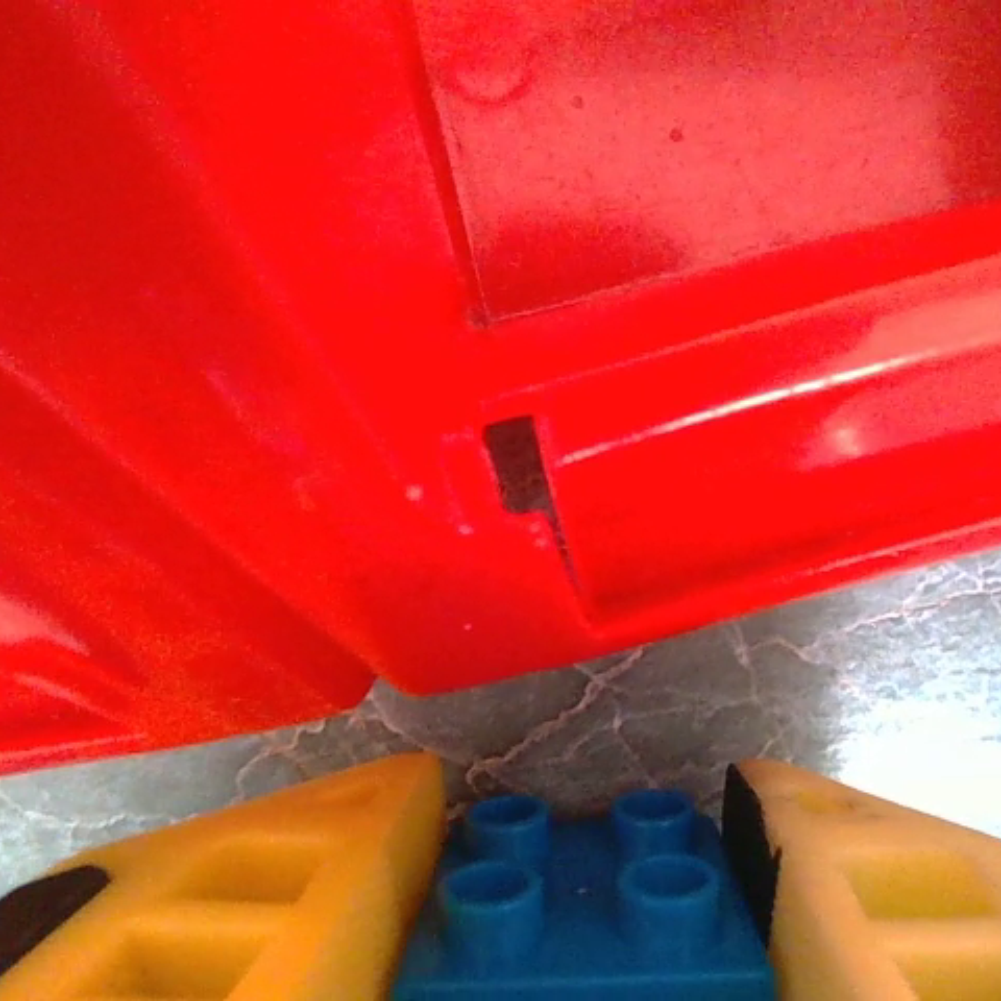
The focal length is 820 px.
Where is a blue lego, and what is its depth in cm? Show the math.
Location: (607, 908)
Edge pixels: (434, 895), (739, 895)
Apparent size = 739 - 434 = 305 px
Actual size ≈ 2.9 cm
Distance = focal length × actual size / apparent size = 820 × 2.9 / 305 = 7.8 cm
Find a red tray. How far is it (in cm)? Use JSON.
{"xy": [626, 261], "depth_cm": 8.2}
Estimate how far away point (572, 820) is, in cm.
9.7
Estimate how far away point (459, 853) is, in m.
0.087
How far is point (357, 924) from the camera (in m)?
0.067
